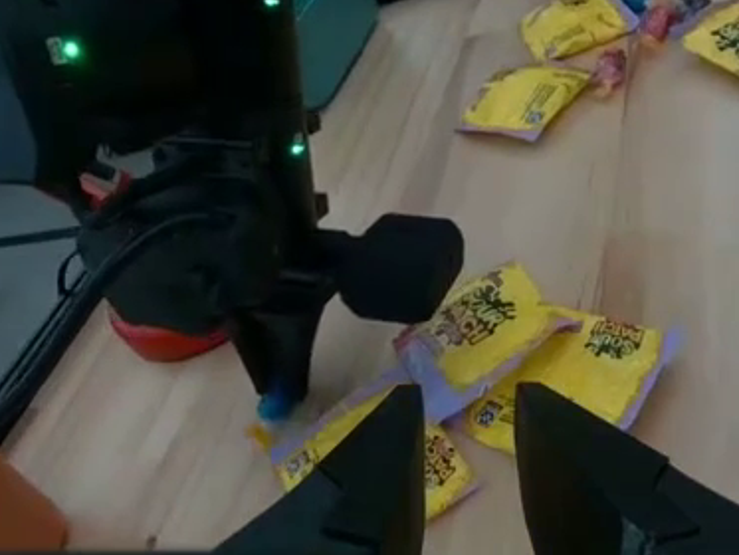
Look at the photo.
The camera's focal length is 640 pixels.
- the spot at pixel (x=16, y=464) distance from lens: 16 inches
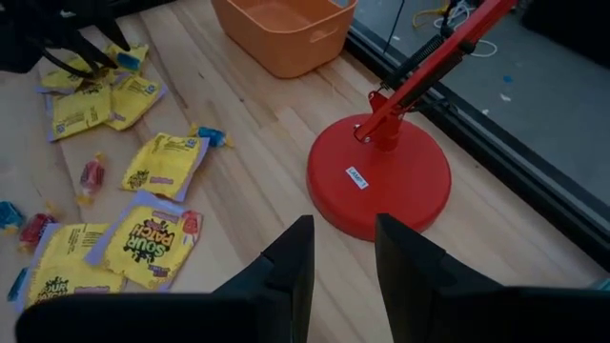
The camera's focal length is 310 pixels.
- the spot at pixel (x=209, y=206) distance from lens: 12 inches
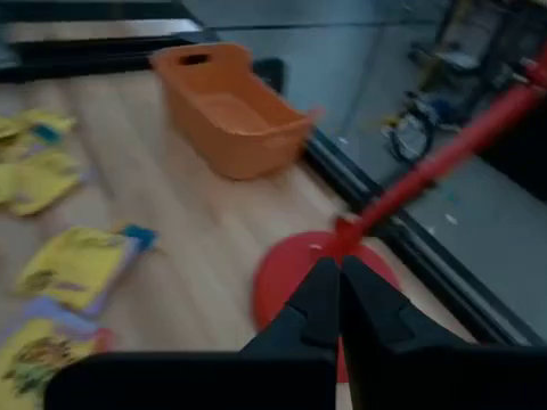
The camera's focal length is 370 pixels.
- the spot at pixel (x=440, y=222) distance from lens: 68 inches
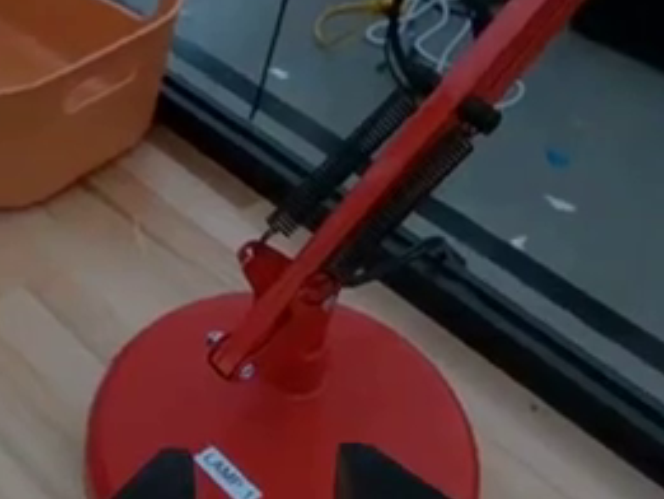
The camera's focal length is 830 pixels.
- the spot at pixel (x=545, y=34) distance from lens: 11 inches
